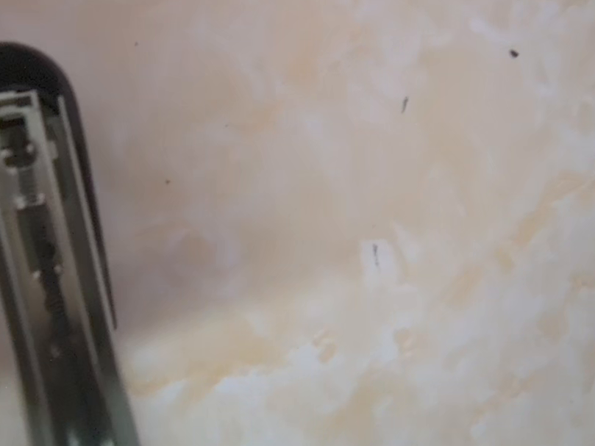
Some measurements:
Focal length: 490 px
[INFO] lens-to-spot at (562, 248) distance: 197 mm.
[INFO] 3D dist the spot at (562, 248) to the spot at (458, 22): 87 mm.
[INFO] the spot at (458, 22) range from camera: 179 mm.
[INFO] greater camera distance (the spot at (373, 217), the spot at (45, 41)): The spot at (373, 217).
[INFO] distance camera to the spot at (200, 168): 140 mm.
[INFO] depth at the spot at (487, 234): 183 mm.
[INFO] the spot at (588, 30) camera depth: 205 mm.
[INFO] the spot at (487, 234) / the spot at (200, 168) distance: 104 mm.
